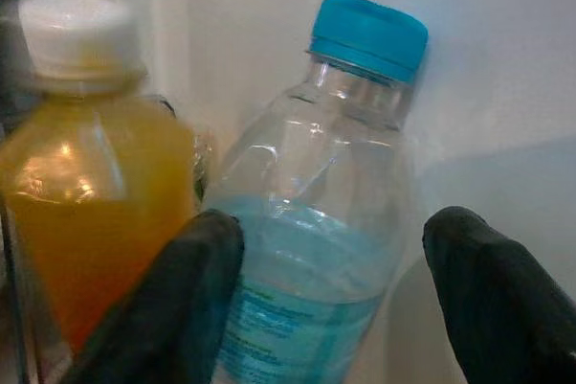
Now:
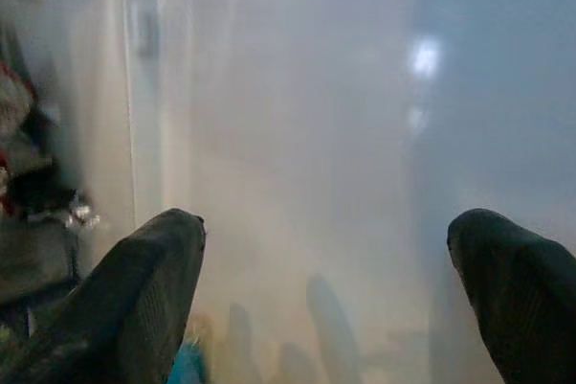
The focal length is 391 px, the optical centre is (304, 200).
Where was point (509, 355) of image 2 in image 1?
on the gripper
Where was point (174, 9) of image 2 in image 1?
out of view
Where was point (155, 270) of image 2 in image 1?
on the gripper
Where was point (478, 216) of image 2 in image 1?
on the gripper
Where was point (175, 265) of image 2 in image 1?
on the gripper
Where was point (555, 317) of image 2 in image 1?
on the gripper
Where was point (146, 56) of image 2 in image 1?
out of view
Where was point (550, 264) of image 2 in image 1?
on the gripper
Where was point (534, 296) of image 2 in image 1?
on the gripper
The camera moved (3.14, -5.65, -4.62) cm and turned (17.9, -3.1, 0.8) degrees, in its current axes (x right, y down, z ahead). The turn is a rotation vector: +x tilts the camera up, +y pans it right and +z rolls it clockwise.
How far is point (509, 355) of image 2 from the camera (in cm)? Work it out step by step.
In image 1: it moves with the camera, so can't triangulate
Estimated depth: about 7.8 cm
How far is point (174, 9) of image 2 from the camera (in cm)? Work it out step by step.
In image 1: out of view, so can't triangulate
Estimated depth: about 27.2 cm
